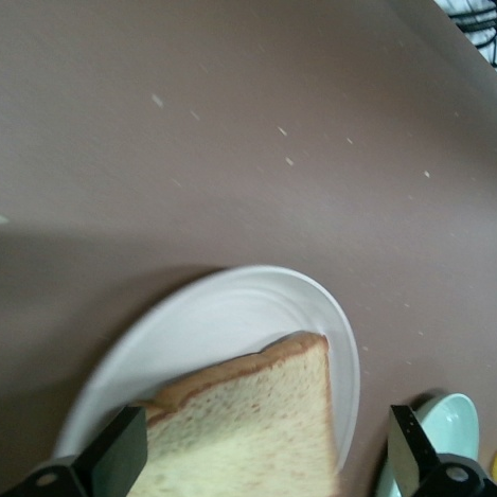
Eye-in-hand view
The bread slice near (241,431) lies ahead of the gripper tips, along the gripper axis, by 6 cm.
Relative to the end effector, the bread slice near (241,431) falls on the left.
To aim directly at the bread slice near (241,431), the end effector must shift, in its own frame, down.
